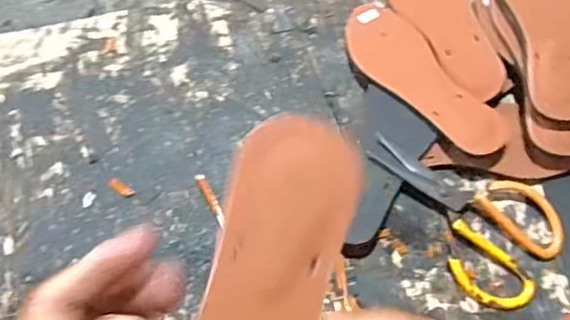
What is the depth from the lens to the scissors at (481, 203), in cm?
64.8
